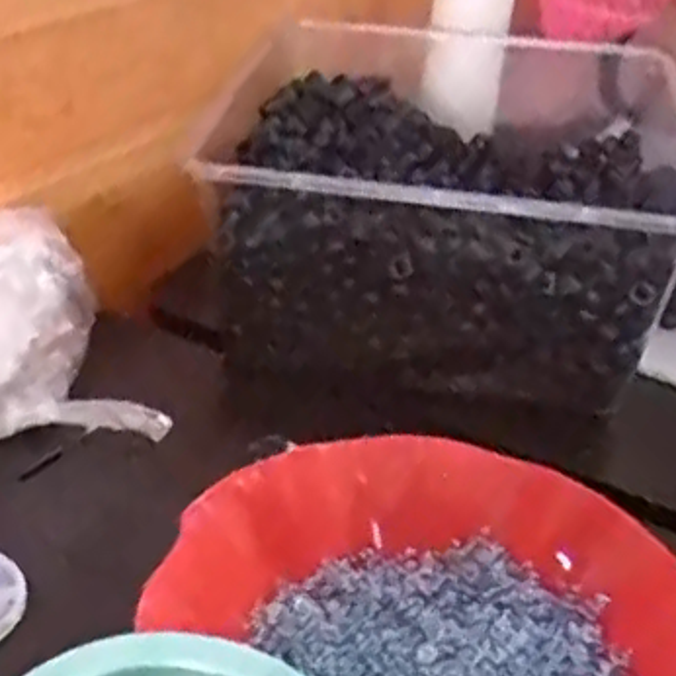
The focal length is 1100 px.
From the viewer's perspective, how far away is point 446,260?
64.0cm

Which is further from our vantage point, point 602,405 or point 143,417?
point 602,405

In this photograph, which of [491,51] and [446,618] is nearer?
[446,618]

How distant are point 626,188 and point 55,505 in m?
0.460

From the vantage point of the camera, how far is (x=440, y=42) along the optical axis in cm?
95.2

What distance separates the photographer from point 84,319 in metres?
0.655

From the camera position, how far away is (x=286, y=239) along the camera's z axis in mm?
654

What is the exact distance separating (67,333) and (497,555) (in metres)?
0.279

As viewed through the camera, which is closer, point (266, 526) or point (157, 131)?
point (266, 526)

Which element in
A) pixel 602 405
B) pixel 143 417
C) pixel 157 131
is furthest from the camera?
pixel 157 131

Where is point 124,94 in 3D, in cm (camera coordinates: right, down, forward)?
(-14.3, -16.2, 74.0)

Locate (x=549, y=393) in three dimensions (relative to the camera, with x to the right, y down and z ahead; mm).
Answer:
(134, 35, 699)

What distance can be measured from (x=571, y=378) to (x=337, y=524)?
0.228 metres

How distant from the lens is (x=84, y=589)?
0.553m

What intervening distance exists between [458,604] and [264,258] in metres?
0.253

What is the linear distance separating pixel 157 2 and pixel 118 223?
14.8 centimetres

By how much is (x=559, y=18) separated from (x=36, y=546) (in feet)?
2.740

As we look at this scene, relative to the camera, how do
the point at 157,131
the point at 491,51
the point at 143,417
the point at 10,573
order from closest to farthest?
the point at 10,573
the point at 143,417
the point at 157,131
the point at 491,51

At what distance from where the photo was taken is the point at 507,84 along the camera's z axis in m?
0.940

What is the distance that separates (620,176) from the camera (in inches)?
31.29

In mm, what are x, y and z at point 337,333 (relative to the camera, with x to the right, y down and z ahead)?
(-1, -3, 688)

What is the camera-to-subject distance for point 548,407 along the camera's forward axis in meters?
0.709

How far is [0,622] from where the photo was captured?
0.307 meters
